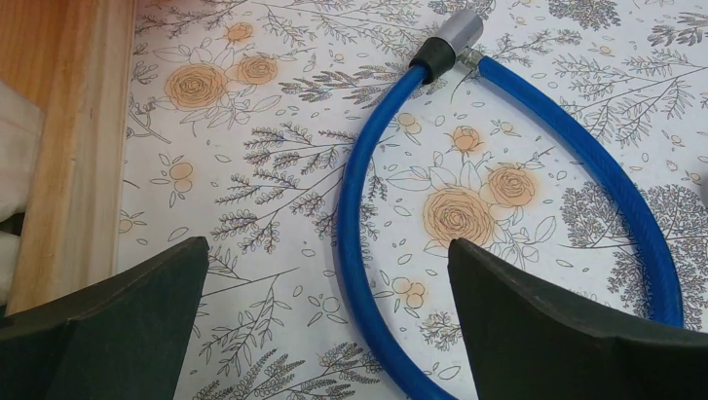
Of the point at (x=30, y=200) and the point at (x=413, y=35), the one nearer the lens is the point at (x=30, y=200).
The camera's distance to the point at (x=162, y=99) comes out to ten inches.
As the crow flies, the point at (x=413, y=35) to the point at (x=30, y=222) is ten inches.
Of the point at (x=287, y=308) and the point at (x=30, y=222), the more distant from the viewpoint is the point at (x=287, y=308).
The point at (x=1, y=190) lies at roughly six inches from the camera.
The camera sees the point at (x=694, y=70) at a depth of twelve inches.
